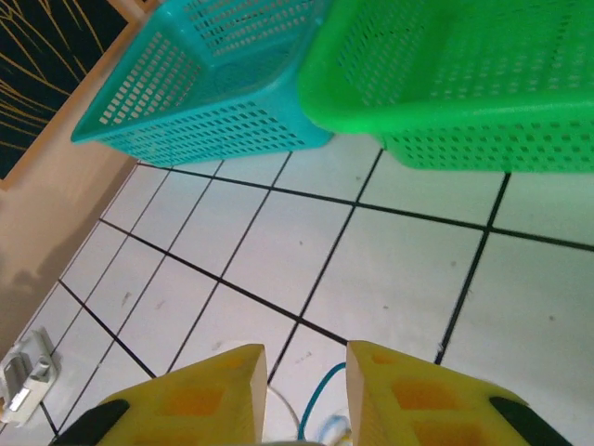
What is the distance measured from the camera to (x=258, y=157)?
395 mm

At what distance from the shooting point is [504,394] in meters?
0.064

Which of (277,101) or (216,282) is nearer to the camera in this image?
(277,101)

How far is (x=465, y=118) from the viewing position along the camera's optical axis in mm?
160

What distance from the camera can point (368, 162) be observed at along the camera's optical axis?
12.07 inches

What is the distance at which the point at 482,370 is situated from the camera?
0.631 ft

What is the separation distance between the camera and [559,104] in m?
0.137

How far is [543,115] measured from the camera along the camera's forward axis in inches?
5.62

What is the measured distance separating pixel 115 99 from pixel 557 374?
20.99 inches

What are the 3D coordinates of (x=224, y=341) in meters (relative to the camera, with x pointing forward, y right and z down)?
(0.296, -0.059, 0.093)

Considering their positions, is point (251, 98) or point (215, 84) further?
point (215, 84)

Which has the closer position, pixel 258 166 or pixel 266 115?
pixel 266 115

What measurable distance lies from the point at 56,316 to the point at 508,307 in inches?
19.94

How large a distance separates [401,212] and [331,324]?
95mm

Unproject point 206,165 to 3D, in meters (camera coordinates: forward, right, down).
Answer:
(0.446, -0.110, -0.074)

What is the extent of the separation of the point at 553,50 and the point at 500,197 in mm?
121

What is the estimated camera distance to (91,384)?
361mm

